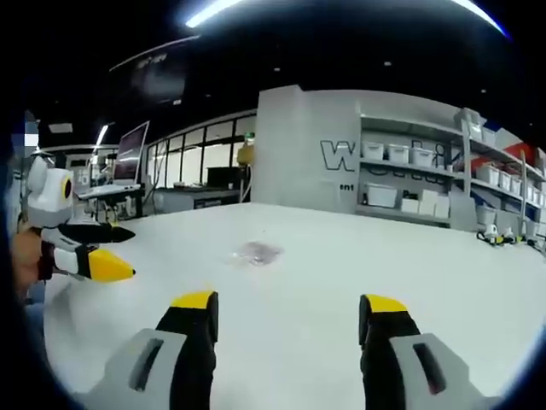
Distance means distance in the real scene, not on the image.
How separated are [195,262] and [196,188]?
244.2cm

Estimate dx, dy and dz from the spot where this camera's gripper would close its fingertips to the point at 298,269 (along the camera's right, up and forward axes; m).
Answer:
(0.014, -0.049, 0.190)

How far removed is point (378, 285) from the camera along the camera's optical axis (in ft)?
0.837

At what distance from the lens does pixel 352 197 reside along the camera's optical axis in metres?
2.619

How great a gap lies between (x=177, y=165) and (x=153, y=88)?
2665 mm

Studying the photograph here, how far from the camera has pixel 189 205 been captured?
2.156 m

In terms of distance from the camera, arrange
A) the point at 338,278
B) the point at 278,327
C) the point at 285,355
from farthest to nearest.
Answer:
the point at 338,278 → the point at 278,327 → the point at 285,355

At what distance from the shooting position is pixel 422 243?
1.551ft

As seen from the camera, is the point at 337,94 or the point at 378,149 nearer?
the point at 378,149

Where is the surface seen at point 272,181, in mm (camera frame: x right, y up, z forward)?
(-194, 513, 2943)

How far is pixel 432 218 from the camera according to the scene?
170.2 cm

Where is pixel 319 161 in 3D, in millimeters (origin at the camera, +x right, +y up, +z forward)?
(557, 804, 2741)

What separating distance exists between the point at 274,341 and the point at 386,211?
7.469 feet

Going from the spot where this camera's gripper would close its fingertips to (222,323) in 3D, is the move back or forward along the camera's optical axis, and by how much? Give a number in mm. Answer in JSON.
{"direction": "forward", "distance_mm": 38}

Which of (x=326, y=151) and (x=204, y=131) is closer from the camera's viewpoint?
(x=326, y=151)

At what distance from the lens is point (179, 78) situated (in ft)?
6.869

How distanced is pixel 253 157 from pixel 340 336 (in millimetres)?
2833

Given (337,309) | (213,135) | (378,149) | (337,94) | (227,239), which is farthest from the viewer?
(213,135)

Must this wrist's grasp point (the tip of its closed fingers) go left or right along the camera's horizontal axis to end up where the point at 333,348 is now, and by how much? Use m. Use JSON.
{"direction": "right", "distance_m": 0.037}

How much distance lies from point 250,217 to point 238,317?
58.8 cm

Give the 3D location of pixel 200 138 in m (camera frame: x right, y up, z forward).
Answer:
(-2.230, 1.973, 4.155)

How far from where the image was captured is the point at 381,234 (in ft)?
1.917

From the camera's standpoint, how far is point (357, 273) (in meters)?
0.300

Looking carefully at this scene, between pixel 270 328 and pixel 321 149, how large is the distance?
2.841m

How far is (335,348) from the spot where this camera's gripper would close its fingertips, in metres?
0.090

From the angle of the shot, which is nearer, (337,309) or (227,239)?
(337,309)

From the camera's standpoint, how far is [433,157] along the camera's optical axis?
202.3 cm
